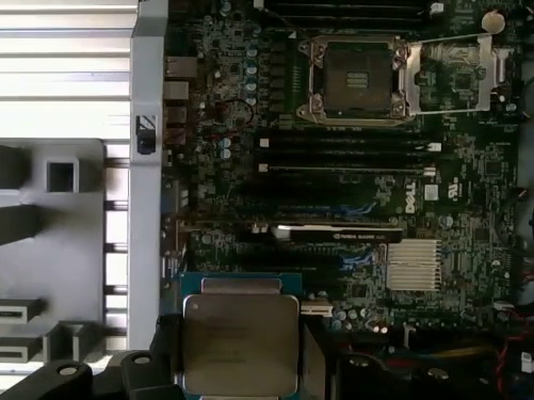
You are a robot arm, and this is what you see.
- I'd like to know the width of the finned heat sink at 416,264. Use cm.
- 4.6 cm
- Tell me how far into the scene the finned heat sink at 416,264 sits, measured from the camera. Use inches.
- 14.3 in
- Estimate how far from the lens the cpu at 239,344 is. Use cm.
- 15.6 cm
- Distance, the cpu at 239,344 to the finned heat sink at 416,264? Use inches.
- 10.5 in
